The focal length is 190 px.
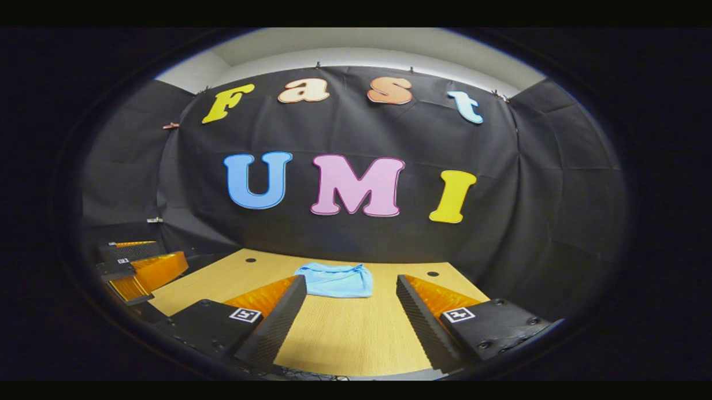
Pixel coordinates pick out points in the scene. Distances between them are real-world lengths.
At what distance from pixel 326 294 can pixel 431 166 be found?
0.71 metres

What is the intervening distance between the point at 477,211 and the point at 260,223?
1.05 metres

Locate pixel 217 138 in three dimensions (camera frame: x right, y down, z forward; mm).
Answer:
(-611, -319, 606)

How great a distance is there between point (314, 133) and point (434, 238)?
2.497 feet

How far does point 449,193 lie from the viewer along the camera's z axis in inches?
29.57

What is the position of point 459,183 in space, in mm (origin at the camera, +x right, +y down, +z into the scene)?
(467, -86, 740)

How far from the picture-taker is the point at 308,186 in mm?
762

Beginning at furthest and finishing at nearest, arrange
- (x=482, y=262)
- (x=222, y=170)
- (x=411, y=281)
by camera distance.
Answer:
(x=482, y=262), (x=222, y=170), (x=411, y=281)

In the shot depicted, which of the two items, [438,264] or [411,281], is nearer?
[411,281]

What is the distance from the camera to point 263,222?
0.79 meters

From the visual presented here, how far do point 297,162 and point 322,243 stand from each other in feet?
1.40

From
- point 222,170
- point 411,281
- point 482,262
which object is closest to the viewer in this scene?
point 411,281

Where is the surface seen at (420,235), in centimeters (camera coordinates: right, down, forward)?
(29.8, 18.5, 79.8)

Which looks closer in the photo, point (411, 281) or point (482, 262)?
point (411, 281)

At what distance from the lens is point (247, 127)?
25.81 inches

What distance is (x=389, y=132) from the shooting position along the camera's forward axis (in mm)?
711

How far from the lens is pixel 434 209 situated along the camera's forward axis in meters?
0.77

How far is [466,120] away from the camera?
683 mm

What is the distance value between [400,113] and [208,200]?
3.184 ft

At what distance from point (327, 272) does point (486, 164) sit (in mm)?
937

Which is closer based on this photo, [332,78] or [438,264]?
[332,78]

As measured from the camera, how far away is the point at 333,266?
0.80m

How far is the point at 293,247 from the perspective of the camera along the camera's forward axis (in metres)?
0.82
